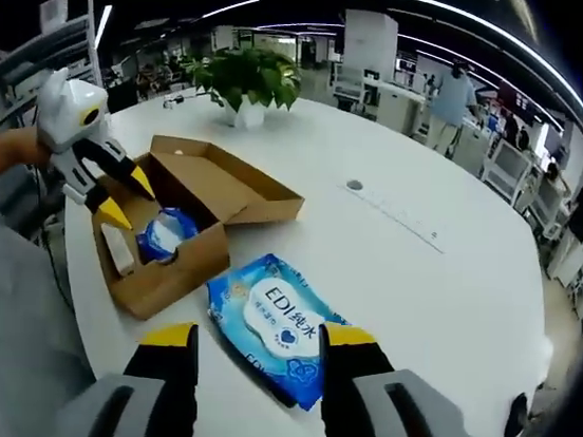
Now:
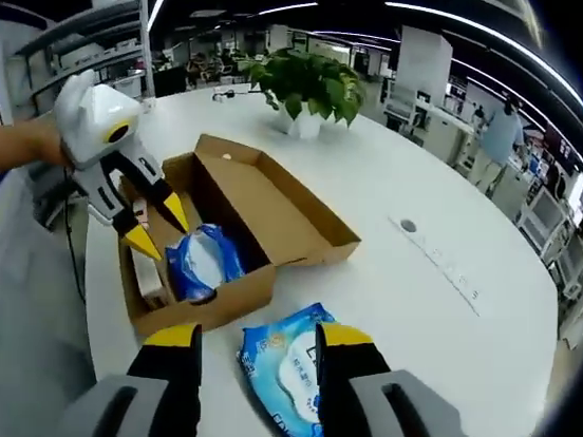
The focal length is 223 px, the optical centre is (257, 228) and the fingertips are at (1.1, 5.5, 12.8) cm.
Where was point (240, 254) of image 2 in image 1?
[197, 225]
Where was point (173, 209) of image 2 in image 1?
[139, 178]
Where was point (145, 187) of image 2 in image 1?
[112, 166]
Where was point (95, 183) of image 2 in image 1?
[70, 165]
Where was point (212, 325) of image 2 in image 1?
[183, 289]
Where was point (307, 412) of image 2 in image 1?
[277, 348]
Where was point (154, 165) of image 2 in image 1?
[119, 147]
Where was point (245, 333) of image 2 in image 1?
[208, 286]
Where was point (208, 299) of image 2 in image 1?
[172, 259]
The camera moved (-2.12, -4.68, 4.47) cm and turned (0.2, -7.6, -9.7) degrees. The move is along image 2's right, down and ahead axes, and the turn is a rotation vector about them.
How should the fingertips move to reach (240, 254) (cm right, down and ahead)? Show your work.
Match in image 1: (197, 225)
Lens distortion: small
Corrected for the turn = (197, 225) rotated by (-0.2, 7.6, 9.7) degrees = (229, 218)
Disparity in y = 218 − 254 = -36 px
Pixels from centre = 218 − 228 = -10 px
Depth = (focal length × move down − pixels from centre × move ahead) / disparity = (223 × (-4.68) − (-10) × 4.47) / (-36) = (-1043.64 − (-44.7)) / (-36) = -998.94 / (-36) = 27.7 cm
Right of the camera = (x − centre x) × depth / focal length = (240 − 257) × 27.7 / 223 = -2.1 cm
Down from the camera = (y − centre y) × depth / focal length = (254 − 228) × 27.7 / 223 = 3.2 cm
From the fingertips = (right, down, depth) − fingertips = (-2.1, 3.2, 27.7) − (1.1, 5.5, 12.8) = (-3.2, -2.3, 14.9) cm
Would closing now pinch that exact spot? no
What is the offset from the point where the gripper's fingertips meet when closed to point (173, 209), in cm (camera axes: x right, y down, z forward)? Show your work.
Match in image 1: (139, 178)
Lens distortion: too large to triangulate
Estimated depth ≈ 23.6 cm
Right of the camera ≈ -9.4 cm
Down from the camera ≈ -2.1 cm
From the fingertips = (right, down, depth) − fingertips = (-9.4, -2.1, 23.6) − (1.1, 5.5, 12.8) = (-10.5, -7.6, 10.8) cm
Would closing now pinch that exact spot? no
